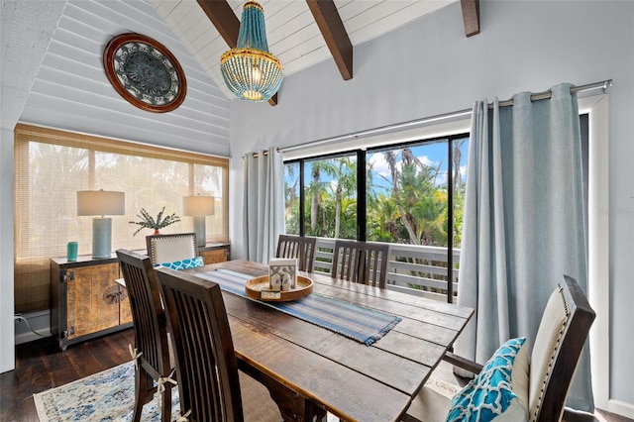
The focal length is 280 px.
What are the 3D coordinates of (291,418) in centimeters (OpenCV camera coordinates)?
(-9, 74, 99)

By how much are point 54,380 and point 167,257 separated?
119 centimetres

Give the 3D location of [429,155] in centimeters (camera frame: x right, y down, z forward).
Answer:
(109, -54, 270)

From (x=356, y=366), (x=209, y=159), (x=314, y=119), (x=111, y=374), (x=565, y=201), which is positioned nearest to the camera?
(x=356, y=366)

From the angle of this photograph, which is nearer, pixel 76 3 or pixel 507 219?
pixel 507 219

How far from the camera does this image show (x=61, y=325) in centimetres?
260

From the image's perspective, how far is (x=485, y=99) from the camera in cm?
213

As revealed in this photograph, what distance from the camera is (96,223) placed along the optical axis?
2.93 meters

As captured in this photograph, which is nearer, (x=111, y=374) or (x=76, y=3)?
(x=111, y=374)

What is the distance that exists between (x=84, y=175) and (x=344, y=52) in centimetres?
317

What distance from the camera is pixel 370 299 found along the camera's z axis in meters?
1.71

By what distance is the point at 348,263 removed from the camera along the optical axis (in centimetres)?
229

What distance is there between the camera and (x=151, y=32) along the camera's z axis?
11.9ft

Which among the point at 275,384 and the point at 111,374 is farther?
the point at 111,374

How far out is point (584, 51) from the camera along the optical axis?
1.89m

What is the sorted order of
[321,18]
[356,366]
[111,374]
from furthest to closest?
[321,18], [111,374], [356,366]

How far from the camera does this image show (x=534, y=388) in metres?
0.79

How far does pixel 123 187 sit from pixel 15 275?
129 centimetres

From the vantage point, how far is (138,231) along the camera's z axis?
343cm

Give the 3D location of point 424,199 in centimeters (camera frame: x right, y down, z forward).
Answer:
(106, -11, 274)

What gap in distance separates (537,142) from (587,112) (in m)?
0.37

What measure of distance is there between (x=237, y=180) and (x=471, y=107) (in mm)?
3331

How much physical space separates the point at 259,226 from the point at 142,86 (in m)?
2.29
